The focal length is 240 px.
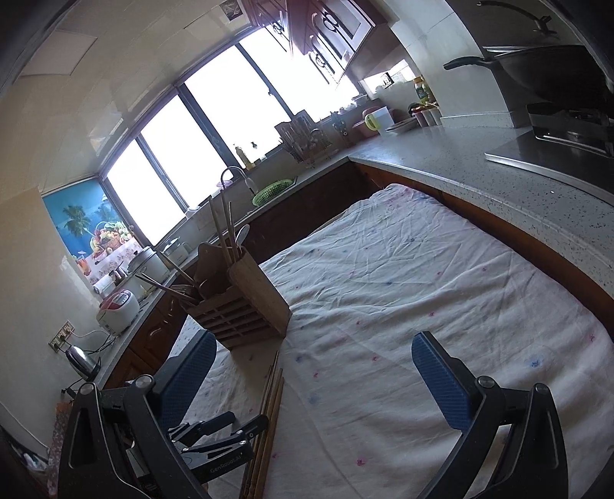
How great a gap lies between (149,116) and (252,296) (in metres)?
2.41

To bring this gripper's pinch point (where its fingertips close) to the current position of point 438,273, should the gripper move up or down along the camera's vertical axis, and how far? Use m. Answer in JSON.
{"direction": "up", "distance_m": 0.023}

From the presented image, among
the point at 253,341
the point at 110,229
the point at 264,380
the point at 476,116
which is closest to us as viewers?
the point at 264,380

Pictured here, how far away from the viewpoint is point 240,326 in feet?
1.19

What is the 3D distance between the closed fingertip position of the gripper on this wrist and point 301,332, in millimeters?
226

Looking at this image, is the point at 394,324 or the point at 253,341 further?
the point at 253,341

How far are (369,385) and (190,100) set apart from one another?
2.39 m

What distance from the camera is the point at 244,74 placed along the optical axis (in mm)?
1502

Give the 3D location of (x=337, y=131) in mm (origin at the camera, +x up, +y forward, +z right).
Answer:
(921, 1471, 182)

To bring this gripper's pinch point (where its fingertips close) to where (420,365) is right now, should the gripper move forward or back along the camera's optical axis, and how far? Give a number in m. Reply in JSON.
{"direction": "back", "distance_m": 0.034}

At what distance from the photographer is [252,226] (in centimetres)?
139.3

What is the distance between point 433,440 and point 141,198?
8.996 feet

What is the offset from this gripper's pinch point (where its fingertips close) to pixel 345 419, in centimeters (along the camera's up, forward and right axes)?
(-11.7, 6.5, 3.3)

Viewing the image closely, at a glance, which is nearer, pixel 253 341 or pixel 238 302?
pixel 238 302

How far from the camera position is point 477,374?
0.15m

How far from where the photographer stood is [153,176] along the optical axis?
185.5 cm

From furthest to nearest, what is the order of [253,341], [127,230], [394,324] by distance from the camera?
[127,230]
[253,341]
[394,324]

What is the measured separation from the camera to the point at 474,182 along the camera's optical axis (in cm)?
28.4

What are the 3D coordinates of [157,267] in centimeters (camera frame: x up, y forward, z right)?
(-3.1, 151.8, -117.1)

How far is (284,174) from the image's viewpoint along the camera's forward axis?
5.695 feet

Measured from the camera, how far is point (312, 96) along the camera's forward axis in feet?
5.33

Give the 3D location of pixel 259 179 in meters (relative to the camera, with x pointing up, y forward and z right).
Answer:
(0.653, 1.744, -0.404)

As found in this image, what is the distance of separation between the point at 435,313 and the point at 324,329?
0.15m

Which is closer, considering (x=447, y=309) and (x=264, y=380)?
(x=447, y=309)

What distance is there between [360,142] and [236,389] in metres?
1.58

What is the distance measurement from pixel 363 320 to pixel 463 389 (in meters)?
0.23

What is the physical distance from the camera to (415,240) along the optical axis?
36.0 cm
